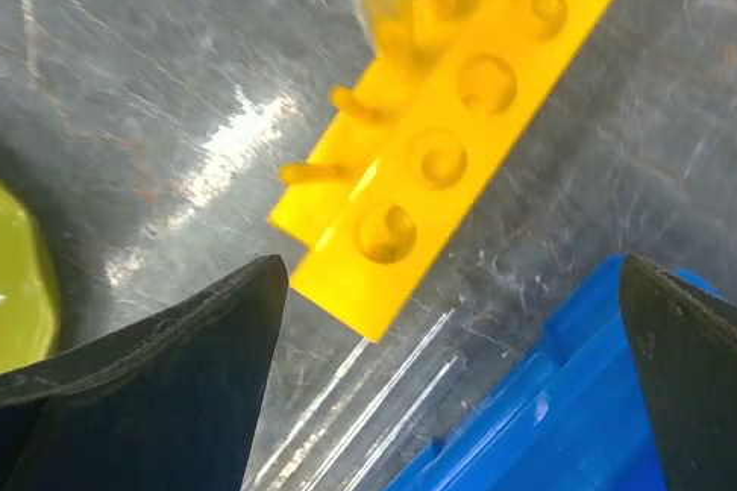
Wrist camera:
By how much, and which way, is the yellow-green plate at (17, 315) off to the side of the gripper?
From here, 0.214 m left.

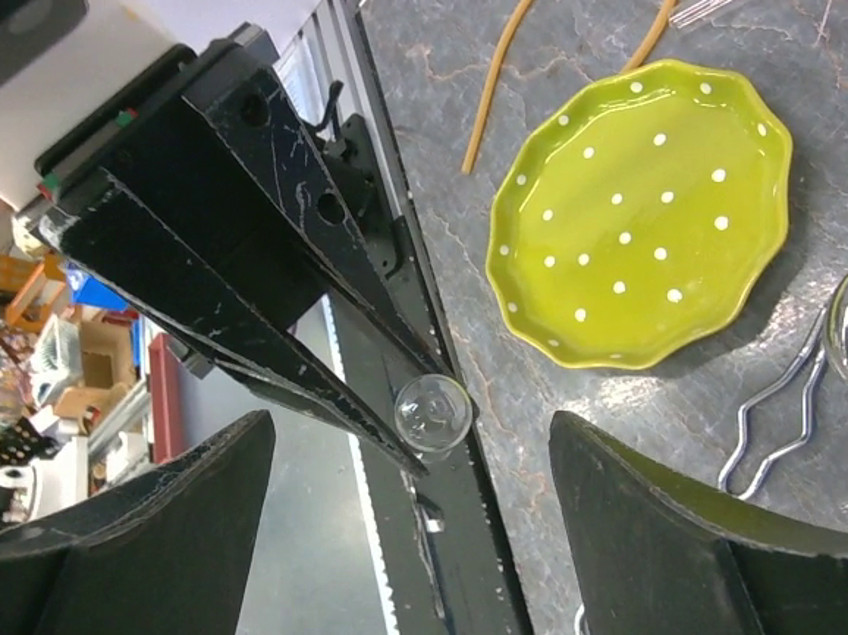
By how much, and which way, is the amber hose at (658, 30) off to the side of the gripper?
From here, 0.162 m right.

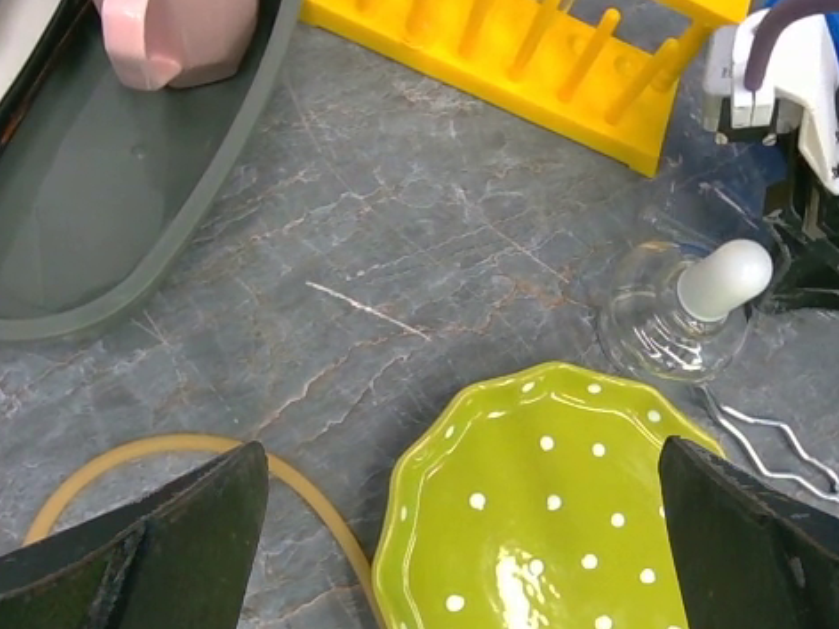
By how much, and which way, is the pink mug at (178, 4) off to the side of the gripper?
From here, 0.123 m left.

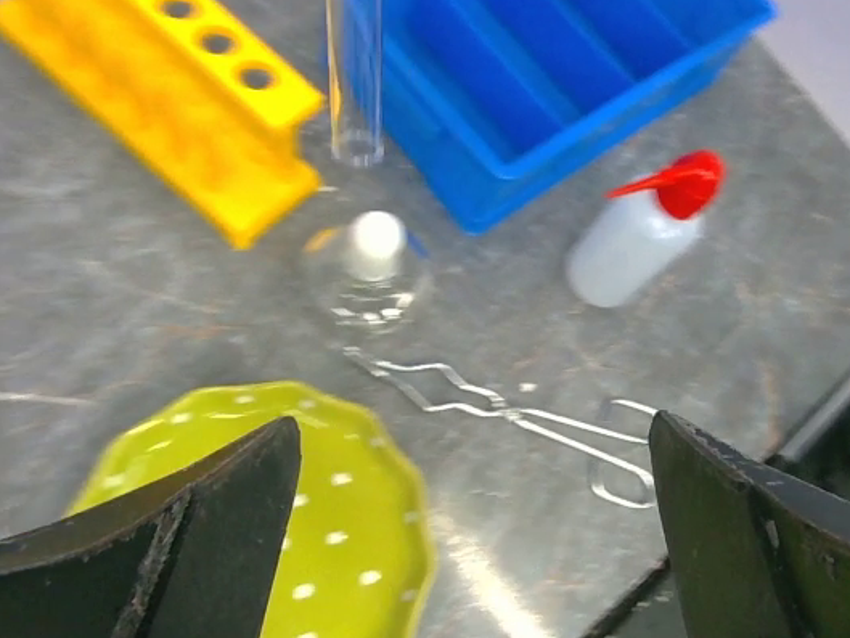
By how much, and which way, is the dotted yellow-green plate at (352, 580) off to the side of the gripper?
From here, 0.073 m left.

